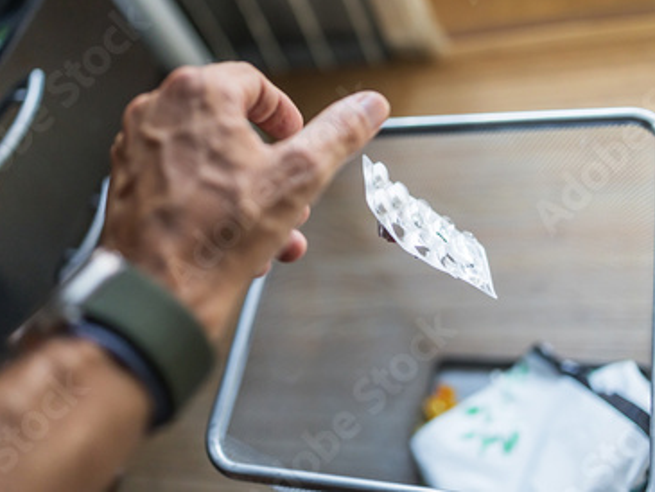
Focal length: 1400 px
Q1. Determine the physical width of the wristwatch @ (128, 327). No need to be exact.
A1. 3 centimeters wide.

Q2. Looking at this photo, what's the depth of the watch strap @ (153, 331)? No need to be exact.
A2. Its depth is about 56 centimeters.

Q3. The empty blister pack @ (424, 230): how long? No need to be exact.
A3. About 10 centimeters.

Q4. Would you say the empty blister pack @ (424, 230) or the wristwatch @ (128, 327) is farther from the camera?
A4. the empty blister pack

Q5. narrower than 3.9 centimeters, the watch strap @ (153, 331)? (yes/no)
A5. Yes.

